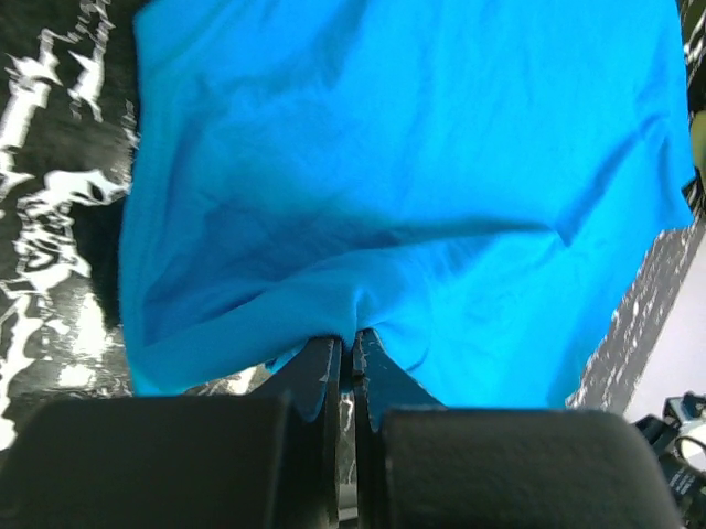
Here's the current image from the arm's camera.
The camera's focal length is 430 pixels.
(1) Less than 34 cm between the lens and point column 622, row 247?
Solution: nope
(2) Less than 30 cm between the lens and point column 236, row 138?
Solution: yep
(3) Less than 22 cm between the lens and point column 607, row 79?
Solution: nope
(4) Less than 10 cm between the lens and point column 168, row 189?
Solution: nope
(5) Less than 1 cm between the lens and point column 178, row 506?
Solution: nope
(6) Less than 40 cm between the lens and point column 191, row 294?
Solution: yep
